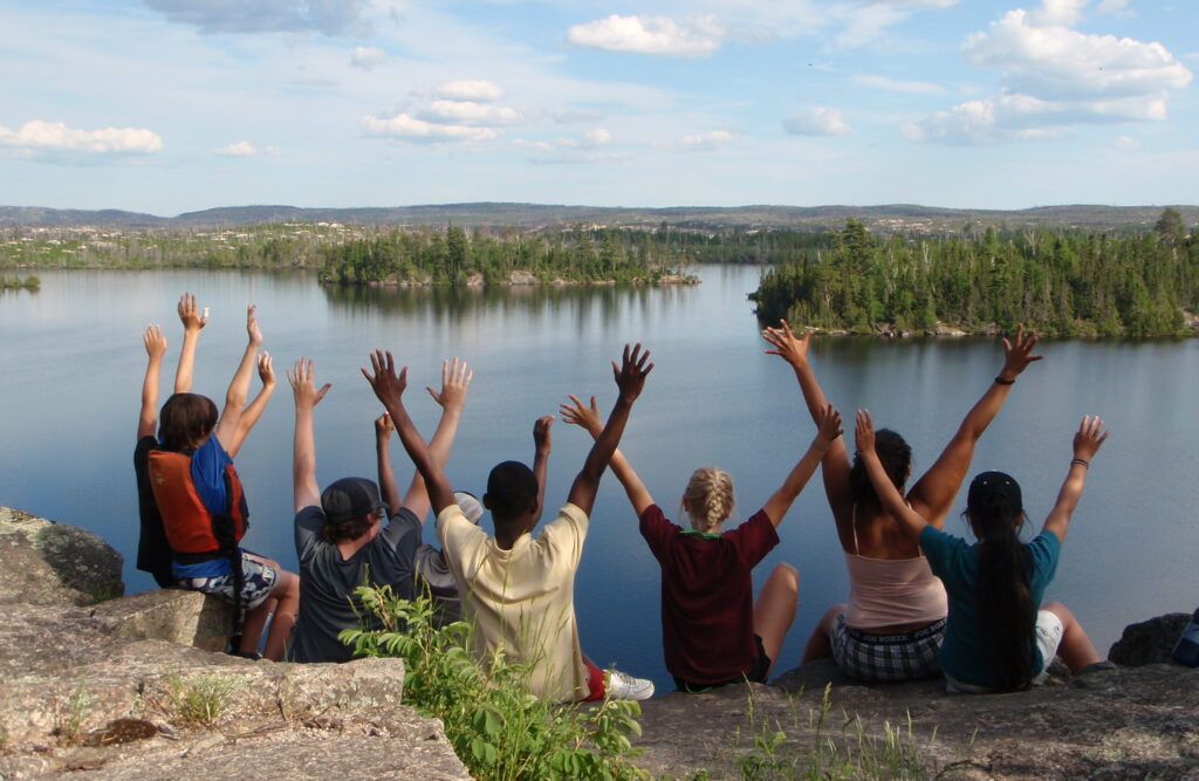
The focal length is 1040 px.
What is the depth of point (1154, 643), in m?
4.332
